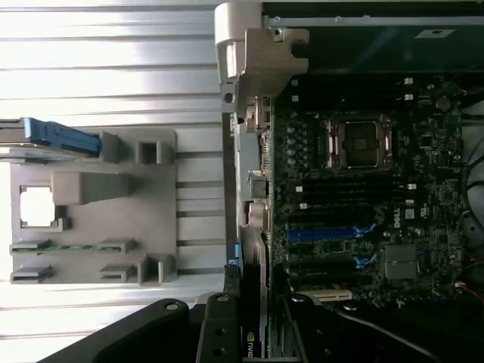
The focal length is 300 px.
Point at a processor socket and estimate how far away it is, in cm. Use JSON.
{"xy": [358, 138], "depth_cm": 39.0}
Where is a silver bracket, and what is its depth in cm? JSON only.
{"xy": [271, 64], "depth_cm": 11.1}
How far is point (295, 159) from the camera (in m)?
0.388
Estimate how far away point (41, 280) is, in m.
0.376
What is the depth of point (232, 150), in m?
0.387
